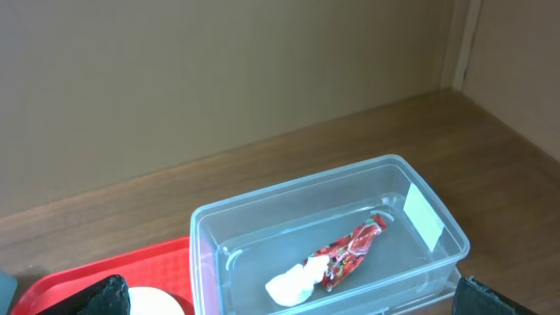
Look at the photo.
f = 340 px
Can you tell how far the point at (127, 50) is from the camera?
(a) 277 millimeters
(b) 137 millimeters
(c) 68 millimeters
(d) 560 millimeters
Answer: (d) 560 millimeters
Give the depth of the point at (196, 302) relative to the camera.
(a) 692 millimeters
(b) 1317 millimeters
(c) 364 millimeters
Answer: (c) 364 millimeters
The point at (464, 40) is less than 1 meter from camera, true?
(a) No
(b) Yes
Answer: (b) Yes
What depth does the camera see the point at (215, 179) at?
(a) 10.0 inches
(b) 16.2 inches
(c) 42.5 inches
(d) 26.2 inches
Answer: (d) 26.2 inches
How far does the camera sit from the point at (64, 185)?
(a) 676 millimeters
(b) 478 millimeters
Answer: (a) 676 millimeters
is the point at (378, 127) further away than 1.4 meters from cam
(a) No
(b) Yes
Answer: (a) No
